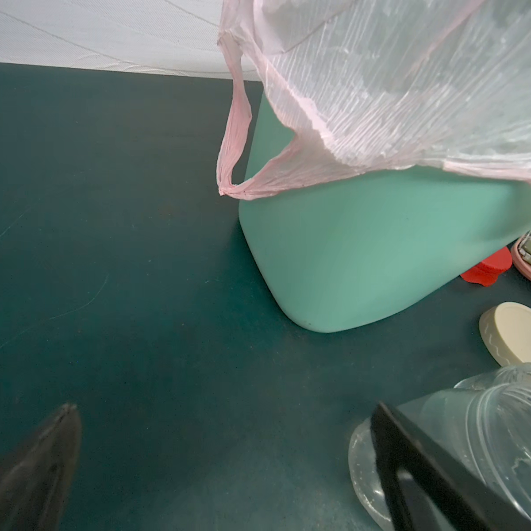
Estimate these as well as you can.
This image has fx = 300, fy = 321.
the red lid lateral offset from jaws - 30.9 cm right
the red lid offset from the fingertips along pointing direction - 24.4 cm
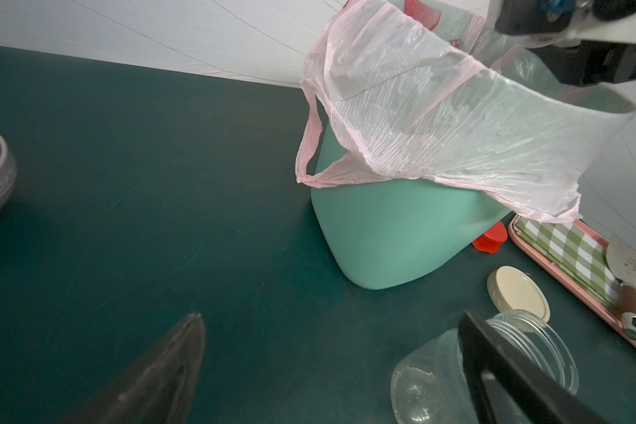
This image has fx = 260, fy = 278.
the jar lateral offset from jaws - 10.3 cm right
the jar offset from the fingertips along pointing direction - 8.3 cm
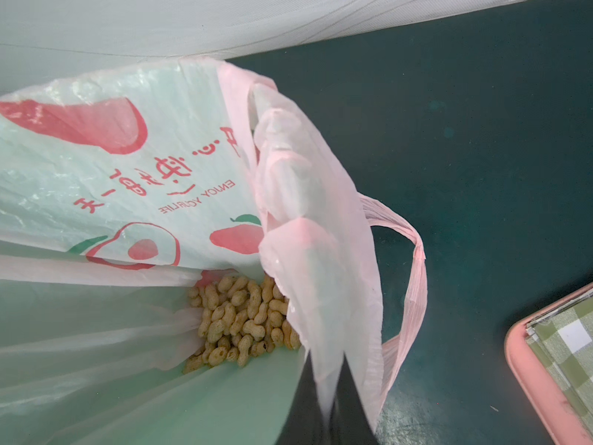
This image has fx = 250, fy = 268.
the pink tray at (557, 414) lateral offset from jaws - 23.9 cm right
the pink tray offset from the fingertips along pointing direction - 8.3 cm
